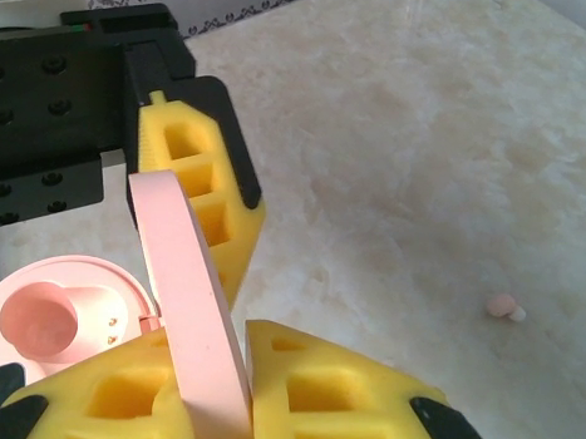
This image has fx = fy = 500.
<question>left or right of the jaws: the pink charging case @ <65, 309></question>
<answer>left</answer>
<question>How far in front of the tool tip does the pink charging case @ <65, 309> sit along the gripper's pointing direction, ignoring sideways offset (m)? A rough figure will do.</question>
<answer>about 0.01 metres</answer>
